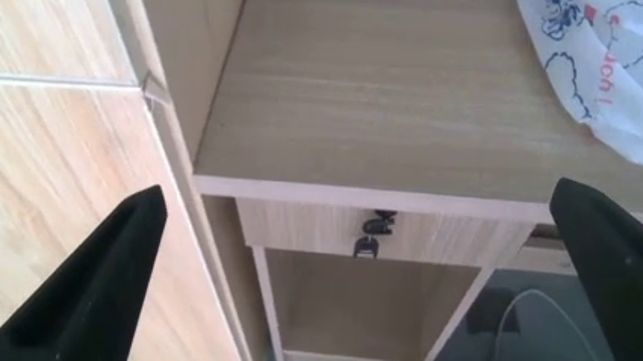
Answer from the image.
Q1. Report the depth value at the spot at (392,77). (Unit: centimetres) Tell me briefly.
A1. Roughly 51 centimeters.

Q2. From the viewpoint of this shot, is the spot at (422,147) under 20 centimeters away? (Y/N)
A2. N

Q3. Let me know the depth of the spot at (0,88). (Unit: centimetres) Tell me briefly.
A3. Estimated at 34 centimeters.

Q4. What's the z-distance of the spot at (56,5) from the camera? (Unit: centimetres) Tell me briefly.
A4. Approximately 29 centimeters.

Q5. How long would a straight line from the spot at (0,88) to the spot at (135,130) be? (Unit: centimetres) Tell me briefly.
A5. 9 centimeters or so.

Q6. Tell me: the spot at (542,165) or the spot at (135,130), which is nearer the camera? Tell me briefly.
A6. The spot at (135,130) is in front.

